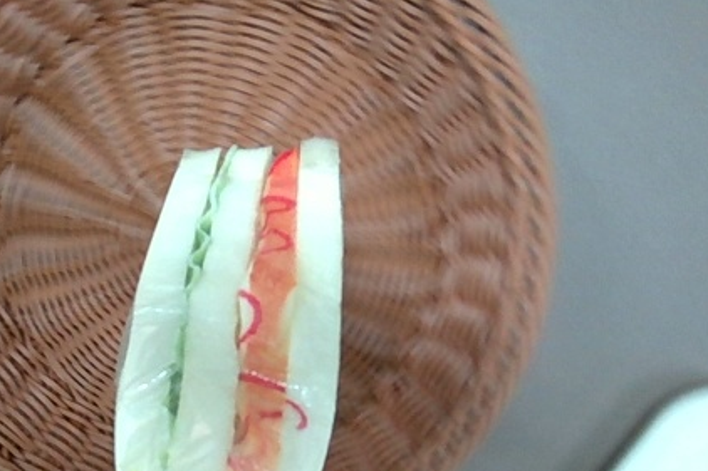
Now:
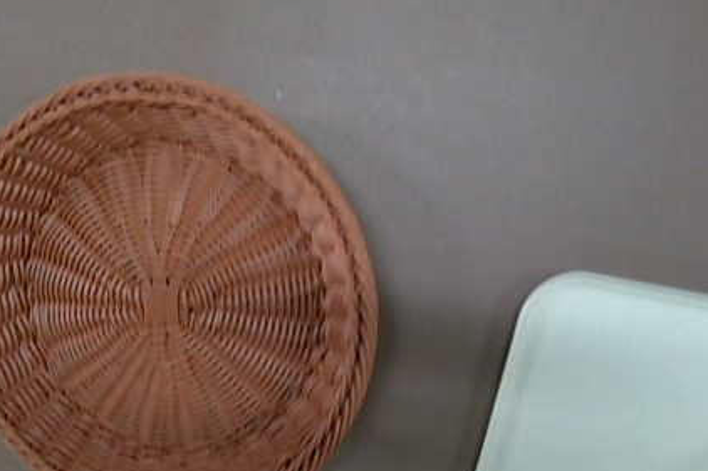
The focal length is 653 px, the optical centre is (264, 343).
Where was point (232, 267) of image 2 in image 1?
hidden
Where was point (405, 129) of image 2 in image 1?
[619, 130]
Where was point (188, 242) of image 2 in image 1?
hidden
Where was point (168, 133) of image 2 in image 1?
out of view
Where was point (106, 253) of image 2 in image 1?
[144, 138]
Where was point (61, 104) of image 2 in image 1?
out of view
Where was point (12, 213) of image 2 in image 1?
[27, 23]
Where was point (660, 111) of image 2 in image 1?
out of view
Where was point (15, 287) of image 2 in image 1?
out of view
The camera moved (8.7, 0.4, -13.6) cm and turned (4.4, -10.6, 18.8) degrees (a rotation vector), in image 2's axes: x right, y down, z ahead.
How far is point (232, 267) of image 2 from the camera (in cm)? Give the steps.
Match in image 1: hidden, so can't triangulate
Depth ≈ 43.6 cm
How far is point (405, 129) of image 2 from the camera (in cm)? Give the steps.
Match in image 1: (619, 130)
Lens distortion: small
Without the rotation = (619, 130) rotated by (-4.4, 10.6, -18.8) degrees = (686, 31)
Shift in x = 686 − 405 = 281 px
Pixels from centre = 686 − 264 = 422 px
Depth = (focal length × move right − pixels from centre × move ahead) ÷ shift = (653 × 8.7 − 422 × (-13.6)) ÷ 281 = (5681.1 − (-5739.2)) ÷ 281 = 11420.3 ÷ 281 = 40.6 cm
